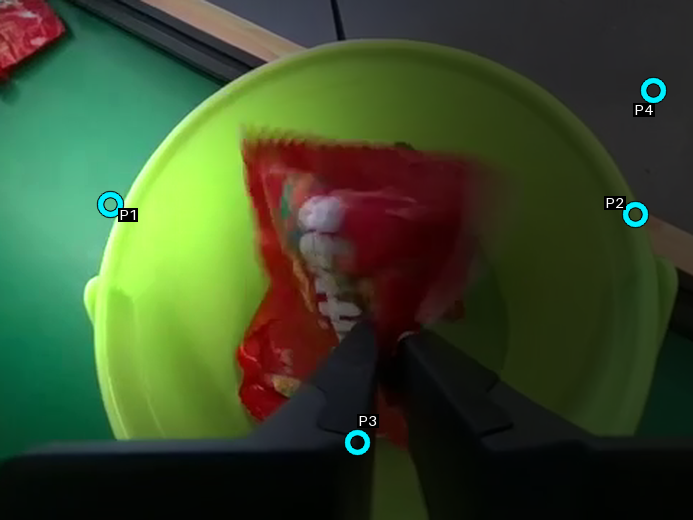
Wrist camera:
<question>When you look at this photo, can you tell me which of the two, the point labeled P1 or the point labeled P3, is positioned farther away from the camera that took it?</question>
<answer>point labeled P1</answer>
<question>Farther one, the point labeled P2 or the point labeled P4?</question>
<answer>point labeled P4</answer>
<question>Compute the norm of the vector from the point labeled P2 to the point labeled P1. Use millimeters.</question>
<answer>275</answer>
